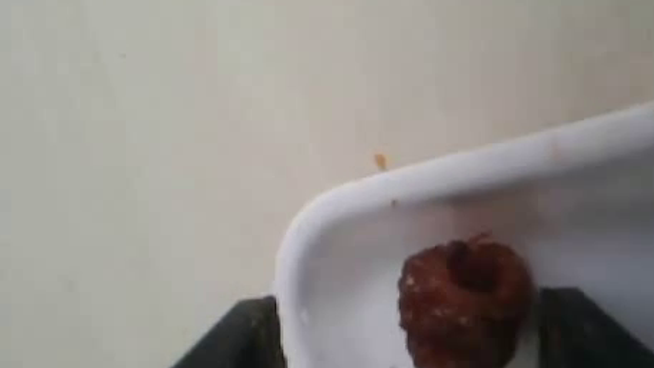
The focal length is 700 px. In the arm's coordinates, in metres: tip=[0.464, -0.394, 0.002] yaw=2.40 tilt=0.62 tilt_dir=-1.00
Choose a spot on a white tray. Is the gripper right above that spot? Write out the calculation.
White tray: pixel (544, 153)
Going straight down, the gripper lands at: (409, 344)
Gap right in the picture ~ 0.016 m
Gap up in the picture ~ 0.032 m
Picture right, in the arm's axes = (cos(yaw), sin(yaw)) = (cos(2.40), sin(2.40)) = (-0.737, 0.675)
Picture up, in the arm's axes = (-sin(yaw), cos(yaw)) = (-0.675, -0.737)
Move = gap right * picture right + gap up * picture up = 0.016 * (-0.737, 0.675) + 0.032 * (-0.675, -0.737) = (-0.033, -0.013) m
Target = tip + move = (0.464, -0.394) + (-0.033, -0.013) = (0.431, -0.407) m
Length of the move = sqrt((-0.033)**2 + (-0.013)**2) = 0.035 m
Lined up (within 0.02 m)? 0.035 >= 0.02, so no
